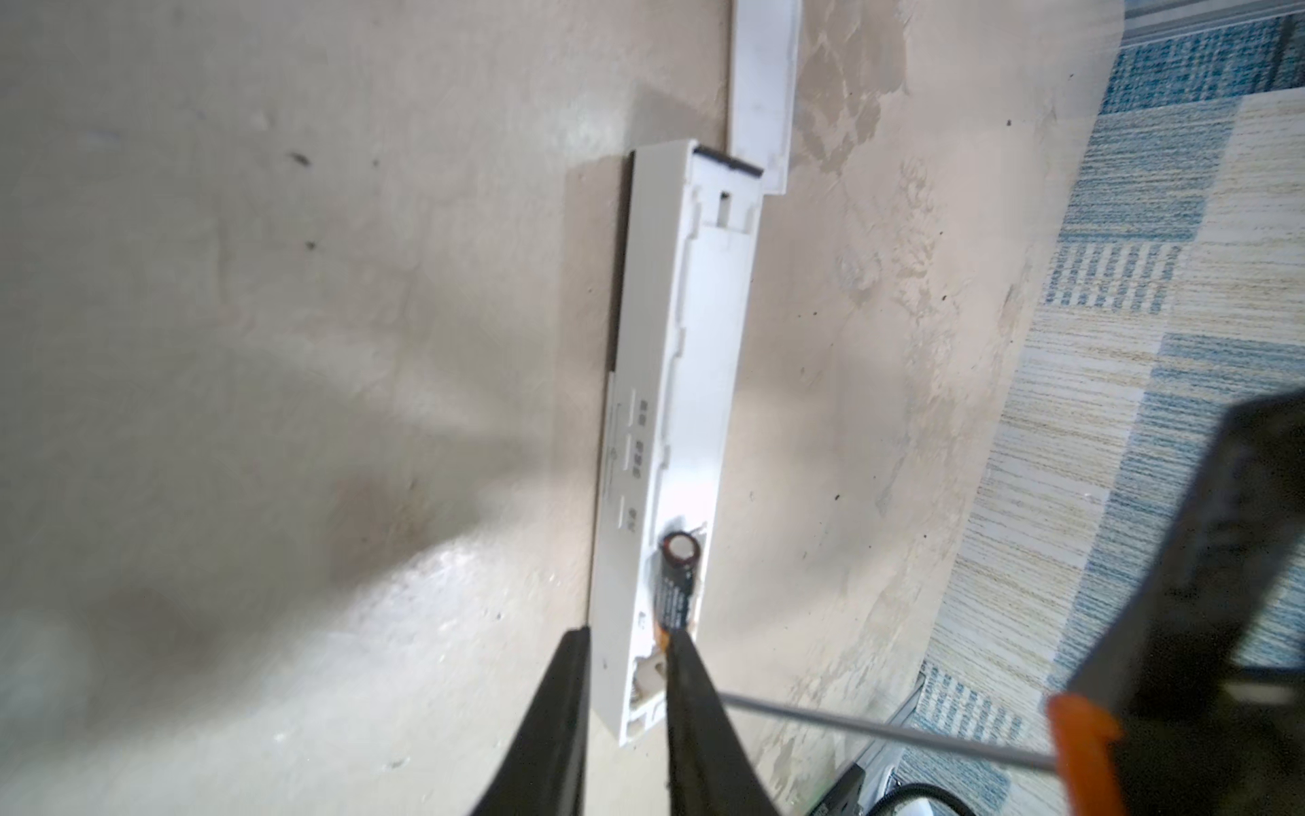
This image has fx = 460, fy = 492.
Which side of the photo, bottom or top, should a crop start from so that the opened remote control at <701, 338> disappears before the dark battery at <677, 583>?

top

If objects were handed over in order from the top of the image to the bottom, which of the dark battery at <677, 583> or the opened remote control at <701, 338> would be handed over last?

the dark battery

